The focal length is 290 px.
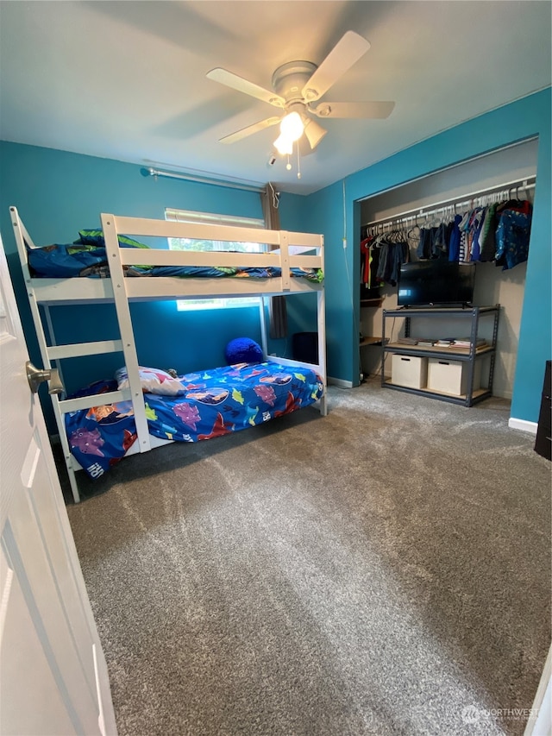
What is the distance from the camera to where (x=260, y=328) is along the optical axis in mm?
3744

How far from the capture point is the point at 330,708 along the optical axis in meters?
0.83

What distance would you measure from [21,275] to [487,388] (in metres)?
4.59

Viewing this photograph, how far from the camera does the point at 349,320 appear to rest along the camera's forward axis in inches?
144

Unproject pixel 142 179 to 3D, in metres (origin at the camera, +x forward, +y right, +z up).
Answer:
(2.84, -1.30, 1.83)

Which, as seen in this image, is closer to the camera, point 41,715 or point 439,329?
point 41,715

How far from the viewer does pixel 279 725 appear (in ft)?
2.63

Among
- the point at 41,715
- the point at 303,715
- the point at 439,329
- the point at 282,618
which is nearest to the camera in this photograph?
the point at 41,715

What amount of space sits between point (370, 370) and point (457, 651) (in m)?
3.58

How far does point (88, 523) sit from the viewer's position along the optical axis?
5.16 feet

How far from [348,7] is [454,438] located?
2.66 meters

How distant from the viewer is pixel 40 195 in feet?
8.01

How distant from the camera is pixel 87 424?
1.77 meters

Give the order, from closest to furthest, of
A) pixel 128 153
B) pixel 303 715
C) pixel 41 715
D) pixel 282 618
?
1. pixel 41 715
2. pixel 303 715
3. pixel 282 618
4. pixel 128 153

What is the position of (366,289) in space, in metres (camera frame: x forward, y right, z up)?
(4.01, 1.24, 1.08)

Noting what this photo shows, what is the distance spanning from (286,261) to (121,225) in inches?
46.3

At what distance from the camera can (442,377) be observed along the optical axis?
123 inches

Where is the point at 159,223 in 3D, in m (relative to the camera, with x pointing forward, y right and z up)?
(1.76, -0.70, 0.87)

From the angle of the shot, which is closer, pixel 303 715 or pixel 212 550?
pixel 303 715

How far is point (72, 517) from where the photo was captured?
63.7 inches

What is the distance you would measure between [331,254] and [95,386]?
2.98m

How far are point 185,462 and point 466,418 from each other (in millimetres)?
2442
